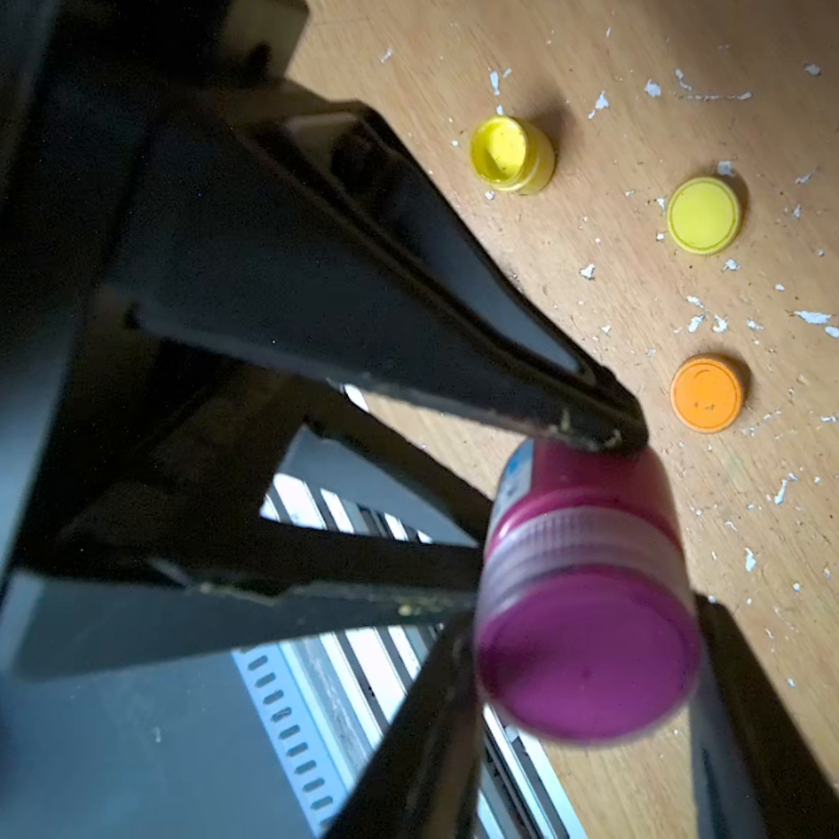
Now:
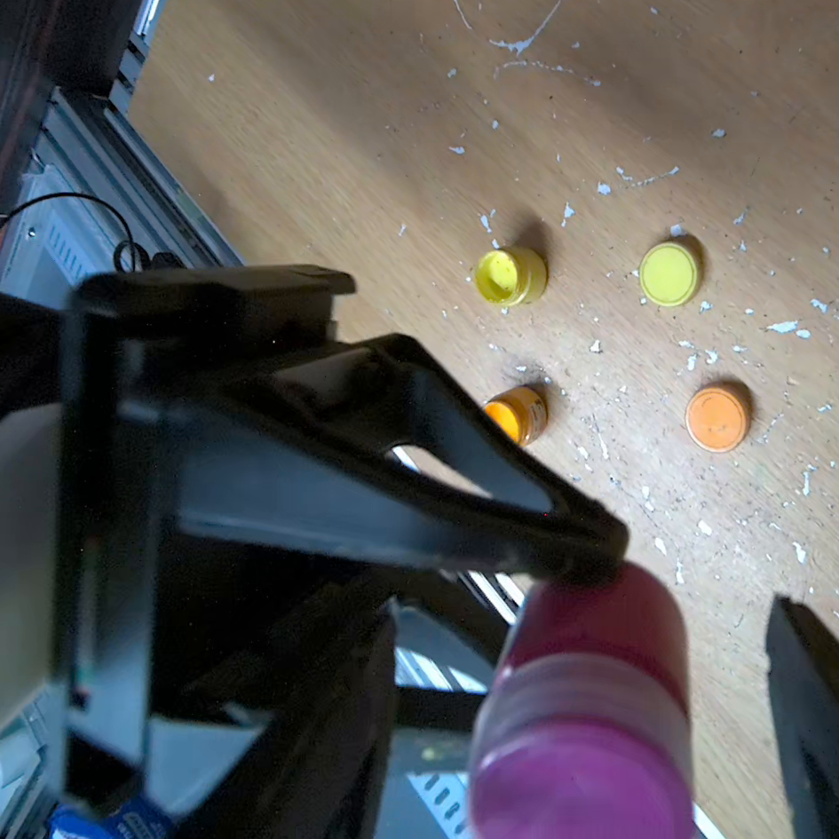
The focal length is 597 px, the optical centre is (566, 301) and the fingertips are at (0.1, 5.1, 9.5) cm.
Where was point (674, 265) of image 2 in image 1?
[711, 208]
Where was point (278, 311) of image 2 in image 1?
[257, 23]
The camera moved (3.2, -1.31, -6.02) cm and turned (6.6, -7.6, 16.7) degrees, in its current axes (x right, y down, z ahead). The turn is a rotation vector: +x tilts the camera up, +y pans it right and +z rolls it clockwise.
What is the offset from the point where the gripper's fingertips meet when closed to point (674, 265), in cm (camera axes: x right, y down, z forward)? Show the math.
Match in image 1: (711, 208)
Lens distortion: small
Corrected for the turn = (711, 208) rotated by (-6.6, 7.6, -16.7) degrees = (770, 224)
Disparity in x = 770 - 674 = 96 px
Pixels from centre = 770 - 566 = 204 px
Depth = (focal length * move right - pixels from centre * move ahead) / disparity = (597 * 3.2 - 204 * (-6.02)) / 96 = (1910.4 - (-1228.08)) / 96 = 3138.48 / 96 = 32.7 cm
Right of the camera ≈ 5.9 cm
Down from the camera ≈ -1.8 cm
Offset = (right, down, depth) - fingertips = (5.9, -1.8, 32.7) - (0.1, 5.1, 9.5) = (5.8, -6.9, 23.2) cm
Would closing now pinch that exact spot? no
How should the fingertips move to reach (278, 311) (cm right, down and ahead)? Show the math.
Match in image 1: (257, 23)
Lens distortion: small
Corrected for the turn = (257, 23) rotated by (-6.6, 7.6, -16.7) degrees = (310, 194)
Disparity in y = 194 - 311 = -117 px
Pixels from centre = 194 - 301 = -107 px
Depth = (focal length * move down - pixels from centre * move ahead) / disparity = (597 * (-1.31) - (-107) * (-6.02)) / (-117) = (-782.07 - 644.14) / (-117) = -1426.21 / (-117) = 12.2 cm
Right of the camera = (x - centre x) * depth / focal length = (278 - 566) * 12.2 / 597 = -5.9 cm
Down from the camera = (y - centre y) * depth / focal length = (311 - 301) * 12.2 / 597 = 0.2 cm
Offset = (right, down, depth) - fingertips = (-5.9, 0.2, 12.2) - (0.1, 5.1, 9.5) = (-6.0, -4.9, 2.7) cm
Would closing now pinch that exact spot? no
